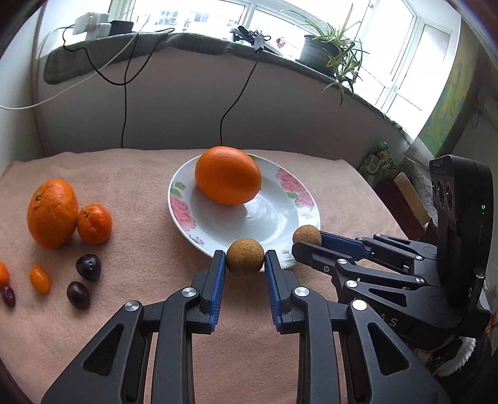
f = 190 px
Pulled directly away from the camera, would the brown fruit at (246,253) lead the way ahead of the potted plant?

no

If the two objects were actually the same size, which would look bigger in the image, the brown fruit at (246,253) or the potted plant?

the brown fruit

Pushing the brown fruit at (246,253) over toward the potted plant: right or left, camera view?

right

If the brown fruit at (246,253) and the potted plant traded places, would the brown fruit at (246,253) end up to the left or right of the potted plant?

right

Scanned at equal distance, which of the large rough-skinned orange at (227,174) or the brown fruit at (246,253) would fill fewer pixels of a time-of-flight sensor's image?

the brown fruit

